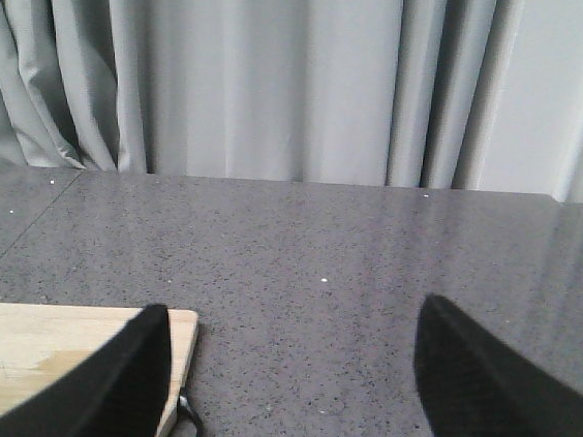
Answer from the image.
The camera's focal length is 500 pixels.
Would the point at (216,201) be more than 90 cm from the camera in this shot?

No

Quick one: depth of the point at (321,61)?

65.5 cm

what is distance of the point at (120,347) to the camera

9.2 cm

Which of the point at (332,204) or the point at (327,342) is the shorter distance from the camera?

The point at (327,342)

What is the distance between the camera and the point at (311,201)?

67.8 cm

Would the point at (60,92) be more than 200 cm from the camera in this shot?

No

